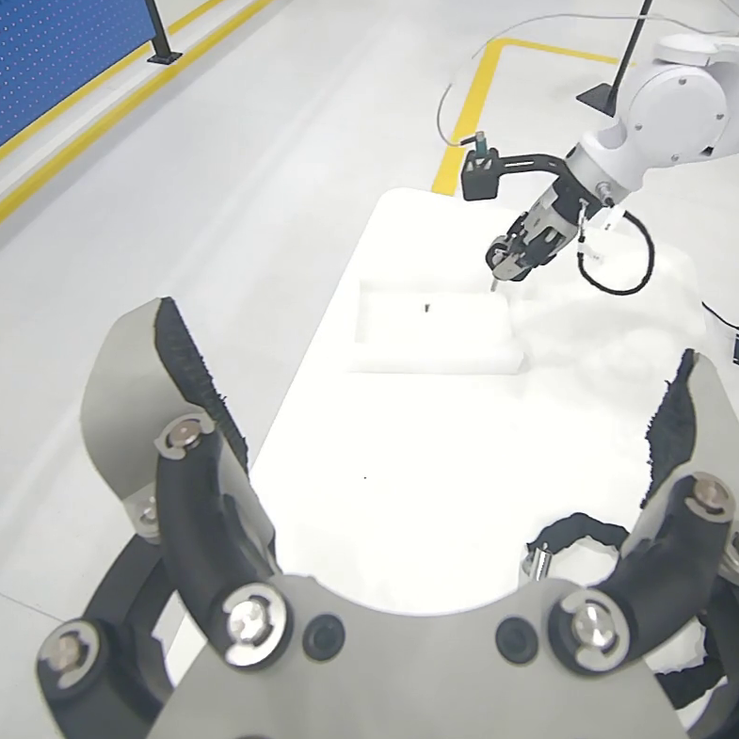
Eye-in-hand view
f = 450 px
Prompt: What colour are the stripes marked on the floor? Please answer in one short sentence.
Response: The stripes on the floor are yellow.

Prompt: The white tray seen at (430, 329) — how long is it?
Response: 0.246m

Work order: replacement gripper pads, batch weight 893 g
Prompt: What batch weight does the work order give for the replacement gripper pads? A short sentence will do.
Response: The batch weight given is 893 g.

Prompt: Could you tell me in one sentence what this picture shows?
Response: A gripper's open fingers frame a table with a shallow tray on it, while a robot arm reaches in from the upper right.

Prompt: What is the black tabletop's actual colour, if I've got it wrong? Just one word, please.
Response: White

Prompt: Need depth of the white tray seen at (430, 329) from the camera.
Response: 0.674m

